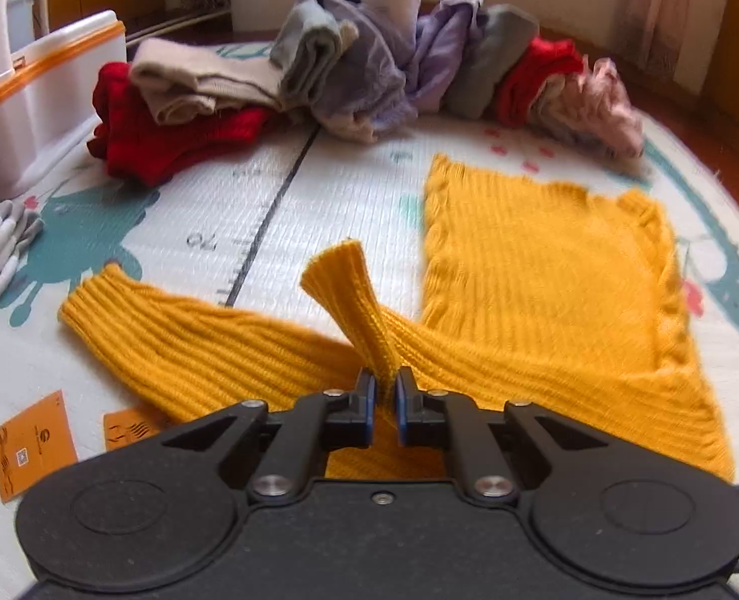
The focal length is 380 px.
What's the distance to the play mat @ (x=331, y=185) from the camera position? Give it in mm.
The camera is 343 millimeters from the play mat @ (x=331, y=185).
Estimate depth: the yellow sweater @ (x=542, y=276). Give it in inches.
About 10.8 inches from the camera.
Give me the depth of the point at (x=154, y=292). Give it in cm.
Approximately 23.5 centimeters.
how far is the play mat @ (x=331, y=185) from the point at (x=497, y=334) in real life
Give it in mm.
Around 209 millimeters, point to point.
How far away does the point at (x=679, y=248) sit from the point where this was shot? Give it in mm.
335 millimeters from the camera.
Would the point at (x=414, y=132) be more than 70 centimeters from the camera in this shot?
no
